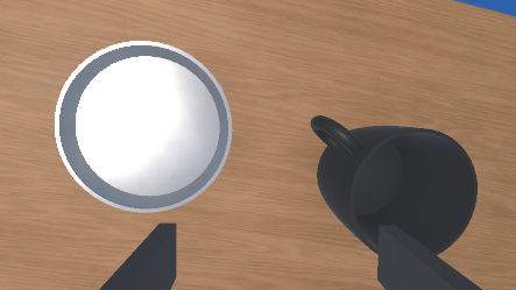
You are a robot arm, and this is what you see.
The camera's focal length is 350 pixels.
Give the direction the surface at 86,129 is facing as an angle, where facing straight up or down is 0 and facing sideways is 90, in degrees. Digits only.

0

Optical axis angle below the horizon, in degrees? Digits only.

79

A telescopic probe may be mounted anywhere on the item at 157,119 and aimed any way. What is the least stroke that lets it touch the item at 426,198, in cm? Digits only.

6

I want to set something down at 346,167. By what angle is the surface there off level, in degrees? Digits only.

89

